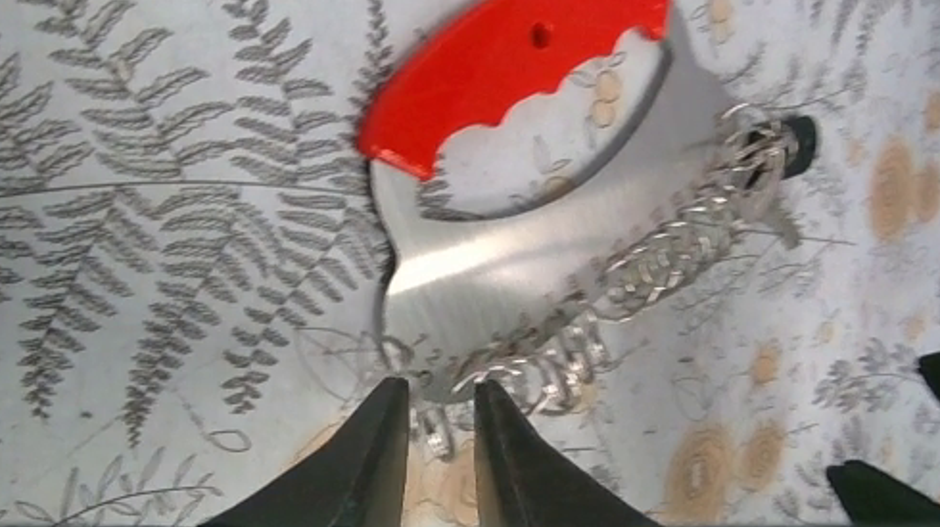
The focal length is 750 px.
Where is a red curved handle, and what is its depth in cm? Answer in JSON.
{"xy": [563, 16], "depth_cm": 19.3}
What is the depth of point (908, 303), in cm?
36.3
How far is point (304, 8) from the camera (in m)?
0.157
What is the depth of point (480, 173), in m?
0.191
